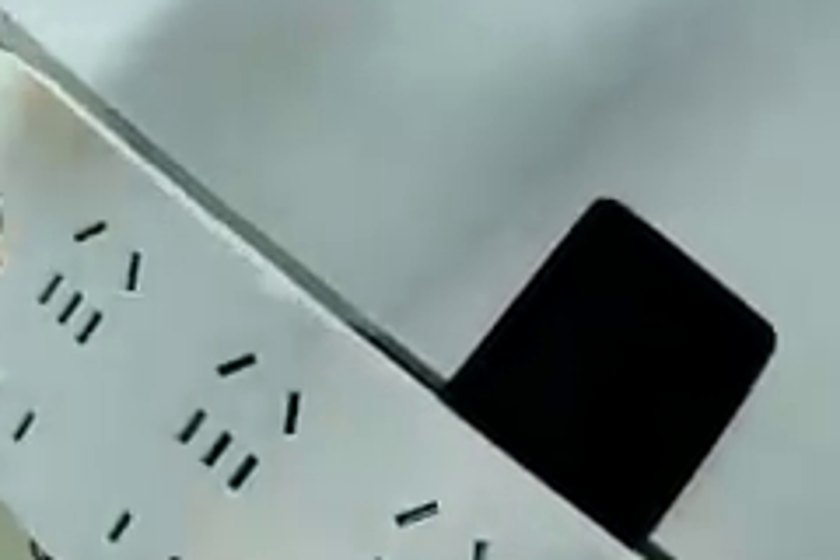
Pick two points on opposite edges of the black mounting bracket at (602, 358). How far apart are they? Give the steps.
Physical size ≈ 5.0 cm
Edges: (522, 294), (713, 447)
Size in pixels = sqrt((713 - 522)^2 + (447 - 294)^2) = 245 px
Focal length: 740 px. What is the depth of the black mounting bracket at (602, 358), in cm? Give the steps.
Depth = focal length * physical size / size in pixels = 740 * 5.0 / 245 = 15.1 cm
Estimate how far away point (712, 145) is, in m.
0.157
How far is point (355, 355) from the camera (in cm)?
13.1
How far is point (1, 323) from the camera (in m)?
0.130
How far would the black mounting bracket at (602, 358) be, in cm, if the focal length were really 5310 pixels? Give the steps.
Depth = focal length * physical size / size in pixels = 5310 * 5.0 / 245 = 108.4 cm
